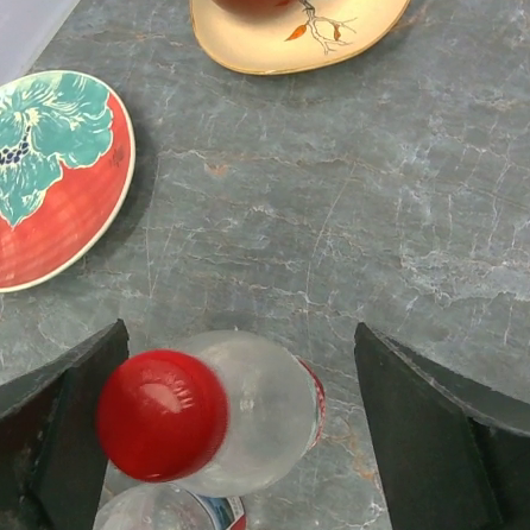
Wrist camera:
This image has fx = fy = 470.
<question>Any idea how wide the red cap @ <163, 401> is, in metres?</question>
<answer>0.032 m</answer>
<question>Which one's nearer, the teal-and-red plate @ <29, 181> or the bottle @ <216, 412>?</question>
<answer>The bottle</answer>
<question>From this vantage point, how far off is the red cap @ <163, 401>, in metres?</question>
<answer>0.110 m</answer>
